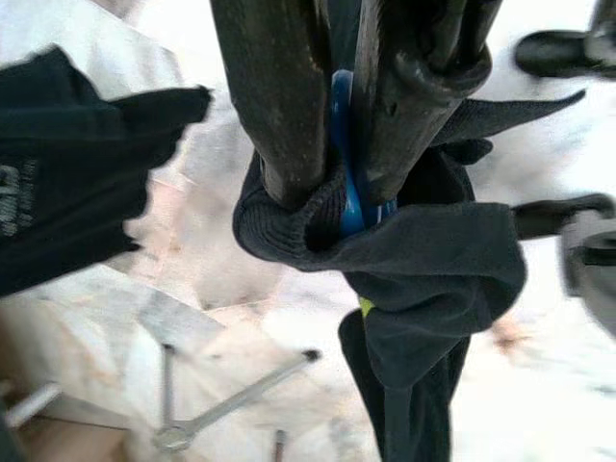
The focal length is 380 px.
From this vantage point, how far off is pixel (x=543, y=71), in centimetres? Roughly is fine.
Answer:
I'd estimate 59 cm.
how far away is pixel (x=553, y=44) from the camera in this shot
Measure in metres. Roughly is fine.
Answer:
Close to 0.57 m.
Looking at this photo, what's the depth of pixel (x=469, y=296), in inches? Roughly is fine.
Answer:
Approximately 5 in.
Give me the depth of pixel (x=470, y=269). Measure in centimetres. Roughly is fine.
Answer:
The camera is 10 cm from pixel (x=470, y=269).
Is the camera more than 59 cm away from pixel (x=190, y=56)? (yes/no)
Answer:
Yes.
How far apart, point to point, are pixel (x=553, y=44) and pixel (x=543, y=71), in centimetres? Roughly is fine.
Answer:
Close to 4 cm.
